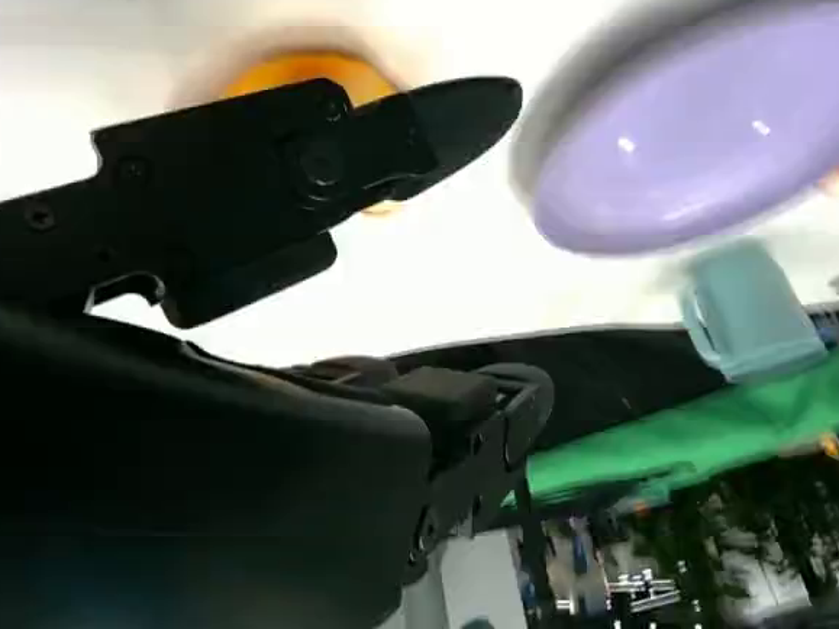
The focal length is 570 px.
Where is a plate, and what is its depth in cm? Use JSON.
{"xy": [703, 136], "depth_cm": 31.5}
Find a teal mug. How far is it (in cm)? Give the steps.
Location: (746, 313)
Edge pixels: (694, 346), (791, 288)
Span in pixels = √((791 - 694)² + (346 - 288)²) = 113 px
Physical span ≈ 8.9 cm
Depth = focal length · physical span / span in pixels = 570 · 8.9 / 113 = 44.9 cm
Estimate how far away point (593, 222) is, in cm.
36.0
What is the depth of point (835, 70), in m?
0.279
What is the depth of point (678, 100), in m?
0.281
